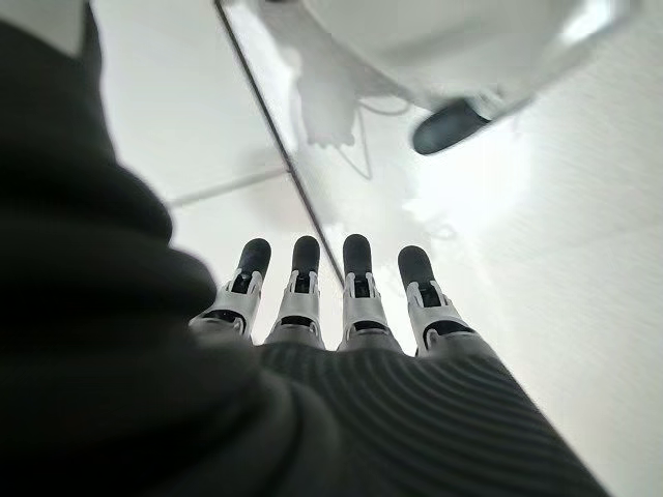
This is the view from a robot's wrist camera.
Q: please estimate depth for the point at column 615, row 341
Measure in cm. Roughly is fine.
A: Roughly 51 centimeters from the viewpoint.
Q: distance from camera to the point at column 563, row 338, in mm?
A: That's 536 millimeters.
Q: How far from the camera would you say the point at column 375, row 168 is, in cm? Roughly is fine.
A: That's 54 centimeters.
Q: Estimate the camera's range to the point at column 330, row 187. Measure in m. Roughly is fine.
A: About 0.57 meters from the camera.
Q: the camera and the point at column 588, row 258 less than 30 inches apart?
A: Yes.
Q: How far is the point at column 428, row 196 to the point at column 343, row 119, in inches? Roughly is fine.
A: Approximately 8 inches.
